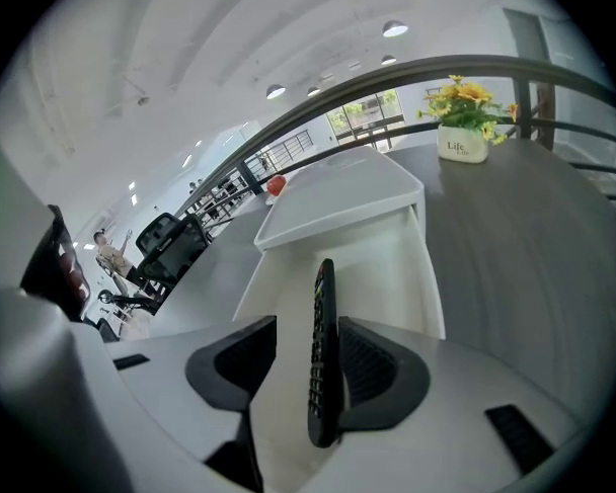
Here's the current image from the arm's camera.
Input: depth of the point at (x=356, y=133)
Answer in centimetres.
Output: 675.0 centimetres
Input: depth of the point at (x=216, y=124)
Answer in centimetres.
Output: 337.2 centimetres
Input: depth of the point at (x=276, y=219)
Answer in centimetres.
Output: 22.6 centimetres
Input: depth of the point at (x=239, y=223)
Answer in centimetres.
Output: 60.3 centimetres
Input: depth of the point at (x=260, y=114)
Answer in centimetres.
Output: 460.8 centimetres
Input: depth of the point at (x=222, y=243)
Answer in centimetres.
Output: 52.9 centimetres
